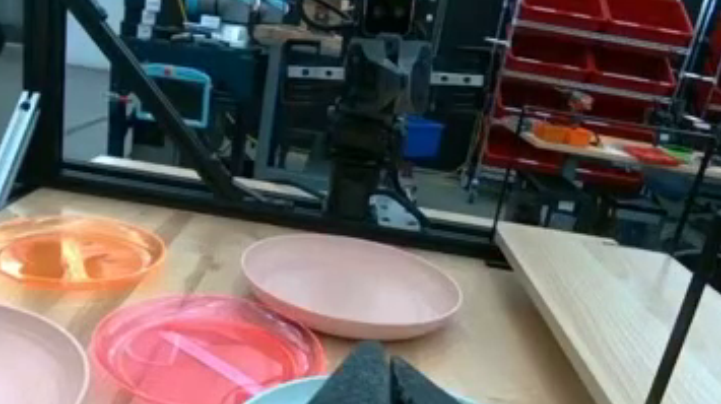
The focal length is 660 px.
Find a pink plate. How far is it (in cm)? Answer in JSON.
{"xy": [344, 283], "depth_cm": 61.3}
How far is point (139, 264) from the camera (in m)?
0.576
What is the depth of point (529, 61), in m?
3.626
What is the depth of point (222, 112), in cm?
271.4
